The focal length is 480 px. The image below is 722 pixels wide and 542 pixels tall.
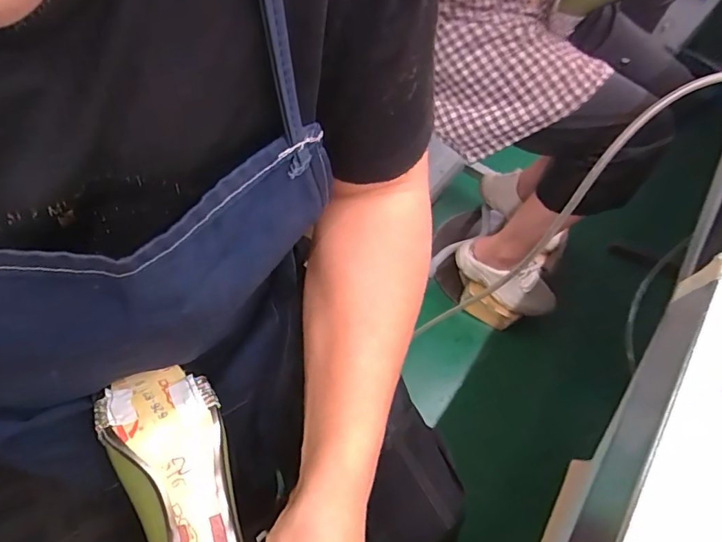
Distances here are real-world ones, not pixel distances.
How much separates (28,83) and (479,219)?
1184 millimetres

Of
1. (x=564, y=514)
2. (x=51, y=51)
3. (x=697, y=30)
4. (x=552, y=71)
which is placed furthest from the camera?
(x=697, y=30)

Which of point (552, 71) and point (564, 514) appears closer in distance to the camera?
point (552, 71)

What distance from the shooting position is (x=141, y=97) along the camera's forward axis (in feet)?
0.596

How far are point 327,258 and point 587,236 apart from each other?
1.268m

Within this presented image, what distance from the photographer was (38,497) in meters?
0.352

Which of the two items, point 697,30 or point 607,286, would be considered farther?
point 697,30

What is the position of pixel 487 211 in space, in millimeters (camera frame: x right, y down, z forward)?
(311, -149, 1248)

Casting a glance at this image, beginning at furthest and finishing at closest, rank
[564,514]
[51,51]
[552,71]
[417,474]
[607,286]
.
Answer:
1. [607,286]
2. [564,514]
3. [552,71]
4. [417,474]
5. [51,51]

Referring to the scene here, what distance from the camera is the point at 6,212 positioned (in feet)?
0.611

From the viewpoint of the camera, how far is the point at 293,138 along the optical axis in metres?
0.233

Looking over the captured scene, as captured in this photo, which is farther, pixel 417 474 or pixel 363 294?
pixel 417 474

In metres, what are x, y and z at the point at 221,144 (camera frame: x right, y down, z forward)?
(-0.065, -0.058, 0.214)

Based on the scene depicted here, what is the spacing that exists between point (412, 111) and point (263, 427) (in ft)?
1.054

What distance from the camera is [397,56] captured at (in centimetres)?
25.7

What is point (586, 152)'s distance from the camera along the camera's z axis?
2.671 ft

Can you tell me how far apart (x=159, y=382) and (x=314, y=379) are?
13.5cm

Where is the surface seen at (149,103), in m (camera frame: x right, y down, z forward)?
(-0.086, -0.067, 0.185)

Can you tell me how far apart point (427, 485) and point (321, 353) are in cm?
21.4

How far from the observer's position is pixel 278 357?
465 millimetres

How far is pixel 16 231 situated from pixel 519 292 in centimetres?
102.5

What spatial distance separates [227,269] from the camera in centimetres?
24.3

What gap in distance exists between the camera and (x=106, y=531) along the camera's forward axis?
0.359 meters
